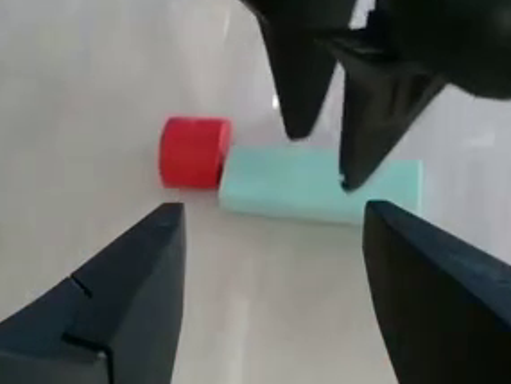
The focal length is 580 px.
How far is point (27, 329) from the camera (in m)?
0.06
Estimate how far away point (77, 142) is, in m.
0.31
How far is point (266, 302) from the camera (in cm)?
24.9
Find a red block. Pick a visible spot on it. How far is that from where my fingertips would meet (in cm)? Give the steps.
Where the fingertips would meet: pixel (290, 234), depth ~ 10.9 cm
Red block: pixel (194, 137), depth ~ 28.0 cm
Forward = object depth - fingertip depth = 28.0 - 10.9 = 17.1 cm
Right of the fingertips ~ -2.9 cm
Down from the fingertips ~ -1.7 cm
Total distance = sqrt(forward**2 + right**2 + down**2) = sqrt(17.1**2 + (-2.9)**2 + (-1.7)**2) = 17.4 cm
